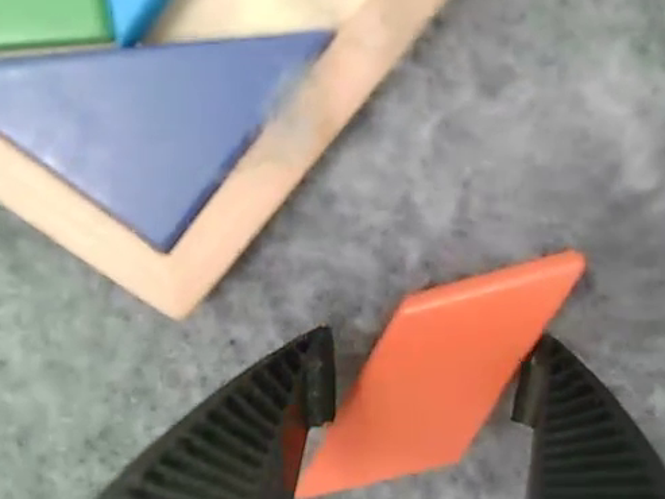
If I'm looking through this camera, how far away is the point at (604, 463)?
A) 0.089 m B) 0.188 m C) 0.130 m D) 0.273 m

A

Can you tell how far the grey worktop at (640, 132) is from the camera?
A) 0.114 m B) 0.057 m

A

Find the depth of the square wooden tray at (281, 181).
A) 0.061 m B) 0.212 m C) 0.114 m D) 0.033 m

C

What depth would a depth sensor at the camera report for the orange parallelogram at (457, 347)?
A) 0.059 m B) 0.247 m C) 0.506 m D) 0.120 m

D

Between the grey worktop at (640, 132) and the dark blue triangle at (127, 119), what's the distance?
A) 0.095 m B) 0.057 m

A

